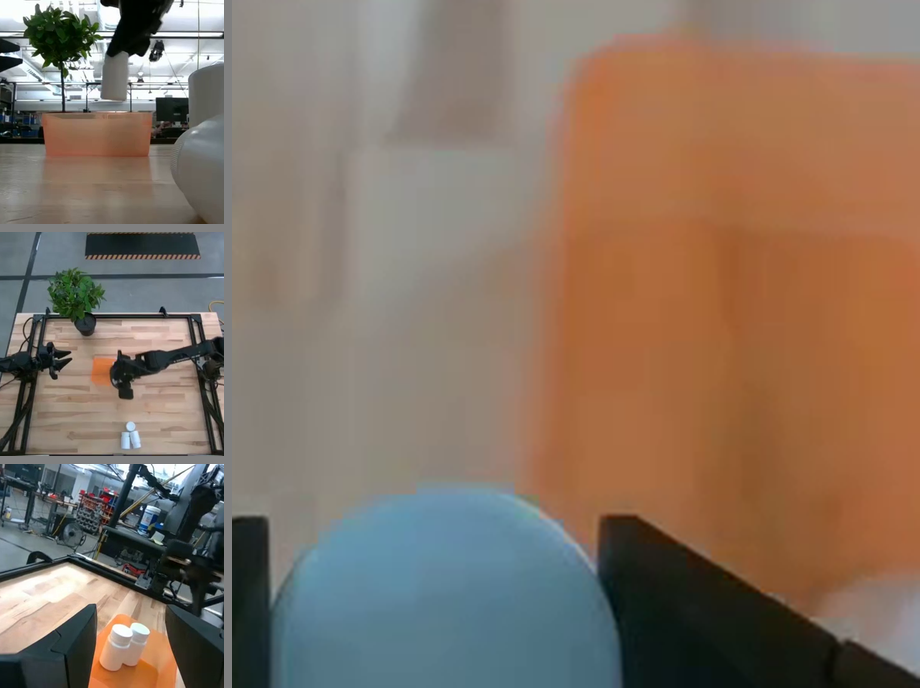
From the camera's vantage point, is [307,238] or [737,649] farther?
[307,238]

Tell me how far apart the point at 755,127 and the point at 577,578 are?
0.217m

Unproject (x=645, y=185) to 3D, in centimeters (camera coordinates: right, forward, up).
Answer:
(1.7, 28.5, 4.3)

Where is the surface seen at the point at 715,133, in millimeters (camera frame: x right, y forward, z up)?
(36, 292, 57)

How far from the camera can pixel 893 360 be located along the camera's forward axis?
281 millimetres

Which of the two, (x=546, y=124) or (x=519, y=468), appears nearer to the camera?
(x=519, y=468)

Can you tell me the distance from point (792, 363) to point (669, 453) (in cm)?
4.1

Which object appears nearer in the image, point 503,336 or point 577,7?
point 503,336

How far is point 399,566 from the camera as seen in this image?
0.318 ft

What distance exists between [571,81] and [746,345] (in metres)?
0.088

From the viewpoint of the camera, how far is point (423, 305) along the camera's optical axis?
26.5 centimetres

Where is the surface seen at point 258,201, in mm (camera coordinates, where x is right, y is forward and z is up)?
(-87, 266, 40)

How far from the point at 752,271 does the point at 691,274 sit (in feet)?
0.053

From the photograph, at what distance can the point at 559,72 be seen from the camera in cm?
29.1

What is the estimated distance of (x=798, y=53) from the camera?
11.94 inches

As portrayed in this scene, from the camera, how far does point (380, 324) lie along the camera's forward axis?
0.262 metres

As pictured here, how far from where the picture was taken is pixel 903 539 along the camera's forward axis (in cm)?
26.8

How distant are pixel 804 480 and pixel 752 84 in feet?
0.365

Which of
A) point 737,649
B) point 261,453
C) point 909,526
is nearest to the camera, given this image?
point 737,649

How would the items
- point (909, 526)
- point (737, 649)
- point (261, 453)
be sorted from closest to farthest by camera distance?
point (737, 649), point (261, 453), point (909, 526)

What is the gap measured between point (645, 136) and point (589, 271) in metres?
0.043

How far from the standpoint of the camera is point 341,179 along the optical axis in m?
0.272

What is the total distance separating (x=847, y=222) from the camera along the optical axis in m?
0.291
